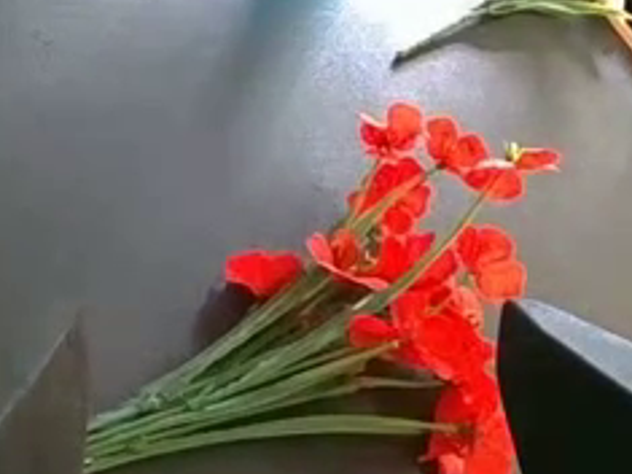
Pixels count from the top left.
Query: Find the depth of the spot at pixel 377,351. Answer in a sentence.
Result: The camera is separated from the spot at pixel 377,351 by 12.1 inches.
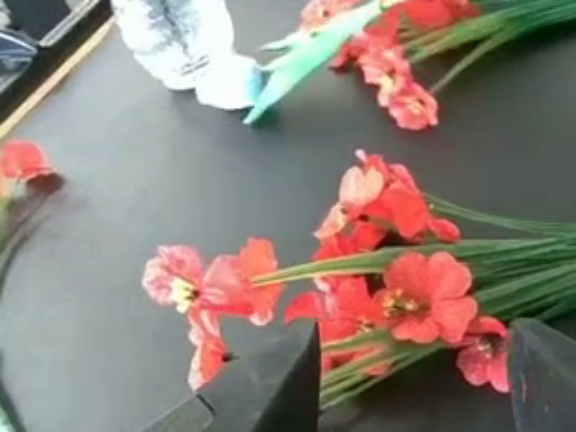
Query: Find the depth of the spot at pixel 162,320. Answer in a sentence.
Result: The camera is separated from the spot at pixel 162,320 by 11.9 inches.
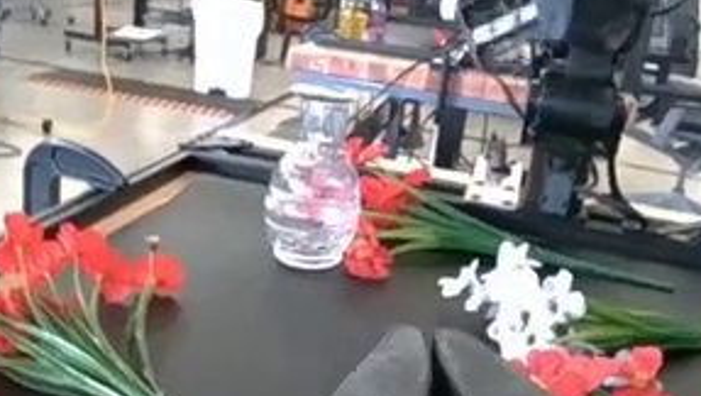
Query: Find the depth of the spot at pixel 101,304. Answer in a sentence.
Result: The camera is separated from the spot at pixel 101,304 by 19.9 inches.
